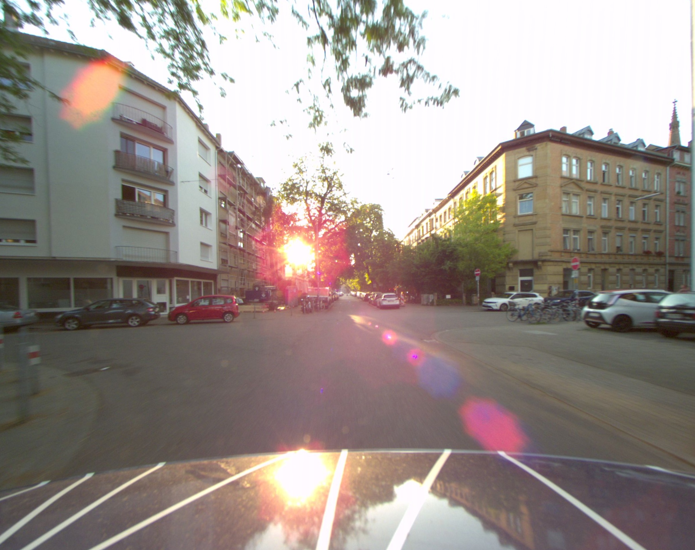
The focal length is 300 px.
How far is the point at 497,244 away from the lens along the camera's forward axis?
3080cm

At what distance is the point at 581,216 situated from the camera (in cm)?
2908

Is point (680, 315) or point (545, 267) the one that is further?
point (545, 267)

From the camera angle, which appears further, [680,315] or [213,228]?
[213,228]

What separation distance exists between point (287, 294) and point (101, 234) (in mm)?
19853

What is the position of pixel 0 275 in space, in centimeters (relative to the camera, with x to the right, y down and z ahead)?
(-1829, 7, 1589)

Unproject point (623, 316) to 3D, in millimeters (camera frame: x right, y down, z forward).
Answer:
(9291, 1432, 10291)

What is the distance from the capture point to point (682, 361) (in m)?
6.70

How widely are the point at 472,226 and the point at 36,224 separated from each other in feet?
98.0

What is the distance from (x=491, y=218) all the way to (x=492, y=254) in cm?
814

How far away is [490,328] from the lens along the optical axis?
43.6 feet

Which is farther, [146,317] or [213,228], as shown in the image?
[213,228]

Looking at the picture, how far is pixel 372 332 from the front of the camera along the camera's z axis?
12.3 meters

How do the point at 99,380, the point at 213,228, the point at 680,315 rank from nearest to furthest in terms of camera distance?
the point at 99,380
the point at 680,315
the point at 213,228

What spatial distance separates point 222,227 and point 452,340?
25305mm

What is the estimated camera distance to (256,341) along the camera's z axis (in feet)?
33.9

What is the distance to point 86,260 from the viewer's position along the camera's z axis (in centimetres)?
1705

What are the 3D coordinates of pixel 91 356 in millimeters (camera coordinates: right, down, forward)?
(-7429, 2373, 8595)

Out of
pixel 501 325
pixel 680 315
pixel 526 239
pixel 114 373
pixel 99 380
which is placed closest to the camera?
pixel 99 380

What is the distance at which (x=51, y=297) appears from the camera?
16.6 metres

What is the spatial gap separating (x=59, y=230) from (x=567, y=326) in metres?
26.0

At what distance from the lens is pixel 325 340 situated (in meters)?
10.5

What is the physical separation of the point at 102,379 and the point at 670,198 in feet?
165
